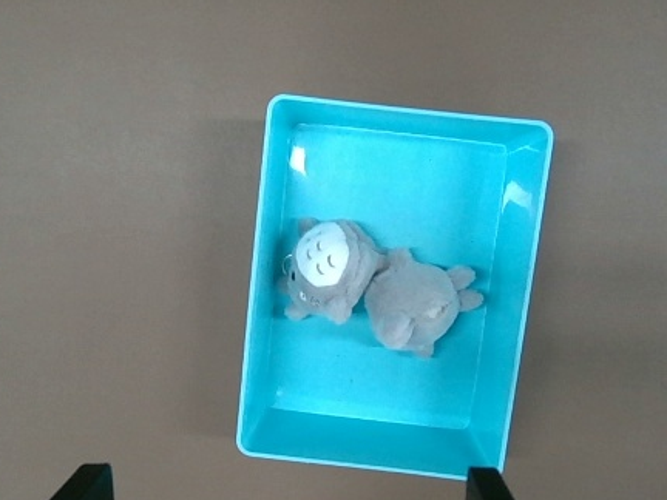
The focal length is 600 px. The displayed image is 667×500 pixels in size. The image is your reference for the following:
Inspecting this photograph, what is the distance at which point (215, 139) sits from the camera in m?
0.612

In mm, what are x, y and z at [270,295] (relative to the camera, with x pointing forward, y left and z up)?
(601, 63, -46)

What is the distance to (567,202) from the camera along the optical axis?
0.610m

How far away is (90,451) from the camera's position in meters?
0.641

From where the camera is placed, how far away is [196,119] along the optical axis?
61.0 centimetres

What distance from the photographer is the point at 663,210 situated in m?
0.608

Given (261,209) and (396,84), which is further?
(396,84)

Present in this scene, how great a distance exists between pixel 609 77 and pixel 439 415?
0.383 meters

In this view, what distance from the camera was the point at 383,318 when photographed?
0.551 metres

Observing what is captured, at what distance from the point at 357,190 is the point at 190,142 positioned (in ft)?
0.579

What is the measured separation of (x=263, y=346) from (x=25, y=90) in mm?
357

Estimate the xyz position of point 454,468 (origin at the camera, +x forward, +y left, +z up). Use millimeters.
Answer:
(547, -112, -203)

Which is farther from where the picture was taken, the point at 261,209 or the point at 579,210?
the point at 579,210

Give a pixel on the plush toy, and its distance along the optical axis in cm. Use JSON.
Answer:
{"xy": [371, 293], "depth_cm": 56.8}

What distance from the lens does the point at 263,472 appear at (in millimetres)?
639

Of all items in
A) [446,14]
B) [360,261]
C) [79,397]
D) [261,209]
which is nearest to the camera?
[261,209]

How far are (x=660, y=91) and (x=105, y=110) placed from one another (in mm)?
556

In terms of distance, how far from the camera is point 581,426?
0.628 meters

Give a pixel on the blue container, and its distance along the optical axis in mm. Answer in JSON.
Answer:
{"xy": [253, 360], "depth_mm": 556}
